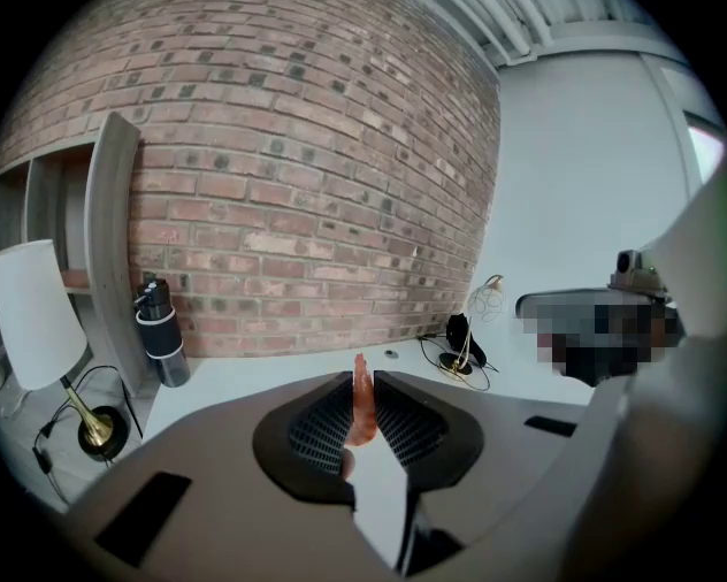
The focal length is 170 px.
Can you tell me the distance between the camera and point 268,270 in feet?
1.313

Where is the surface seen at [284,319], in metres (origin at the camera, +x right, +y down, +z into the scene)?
(-0.222, 0.080, 0.463)

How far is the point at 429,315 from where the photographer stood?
31.89 inches

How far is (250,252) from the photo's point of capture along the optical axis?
0.364 meters

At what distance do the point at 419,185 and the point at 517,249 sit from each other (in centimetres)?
65.6

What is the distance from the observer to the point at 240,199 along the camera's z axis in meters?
0.312

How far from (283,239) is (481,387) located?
808 millimetres

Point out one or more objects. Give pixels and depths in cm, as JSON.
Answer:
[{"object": "orange-pink shrimp", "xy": [360, 403], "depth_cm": 9.9}]

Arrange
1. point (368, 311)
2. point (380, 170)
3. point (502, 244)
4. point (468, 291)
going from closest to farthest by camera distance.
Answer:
1. point (380, 170)
2. point (368, 311)
3. point (502, 244)
4. point (468, 291)

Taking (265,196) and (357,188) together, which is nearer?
(265,196)

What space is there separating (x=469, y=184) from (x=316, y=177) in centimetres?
69.4

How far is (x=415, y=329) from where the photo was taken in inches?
31.10

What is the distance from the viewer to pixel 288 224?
386 mm

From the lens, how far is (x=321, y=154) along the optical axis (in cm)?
35.7

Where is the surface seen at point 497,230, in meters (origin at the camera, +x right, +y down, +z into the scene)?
(0.739, -0.331, 0.792)

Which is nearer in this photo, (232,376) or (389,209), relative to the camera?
(232,376)

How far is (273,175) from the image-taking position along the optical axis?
32.6 cm

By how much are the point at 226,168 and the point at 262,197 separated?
10.9 cm
